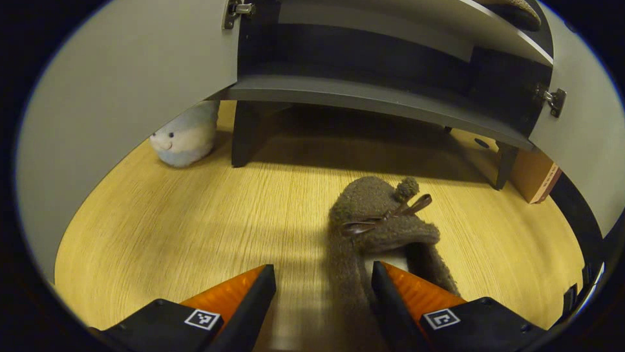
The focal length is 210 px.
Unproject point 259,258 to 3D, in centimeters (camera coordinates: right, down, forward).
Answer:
(-5.4, 9.3, 18.7)

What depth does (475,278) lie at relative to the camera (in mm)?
163

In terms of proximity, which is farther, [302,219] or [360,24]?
[360,24]

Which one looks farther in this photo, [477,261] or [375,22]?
[375,22]

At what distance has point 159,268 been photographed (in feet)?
0.51

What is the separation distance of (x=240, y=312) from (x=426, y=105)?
0.30 meters

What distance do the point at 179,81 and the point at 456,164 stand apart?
18.46 inches

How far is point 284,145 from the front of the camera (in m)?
0.35

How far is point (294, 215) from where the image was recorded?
0.769ft

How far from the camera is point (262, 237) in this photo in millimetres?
207

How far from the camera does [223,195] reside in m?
0.25

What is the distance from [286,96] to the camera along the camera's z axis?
0.707 feet

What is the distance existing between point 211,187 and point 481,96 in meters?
0.60

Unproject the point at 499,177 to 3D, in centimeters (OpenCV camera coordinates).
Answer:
(38.0, 0.4, 29.3)

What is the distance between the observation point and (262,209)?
0.24m

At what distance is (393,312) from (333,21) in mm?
556

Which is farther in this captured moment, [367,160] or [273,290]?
[367,160]
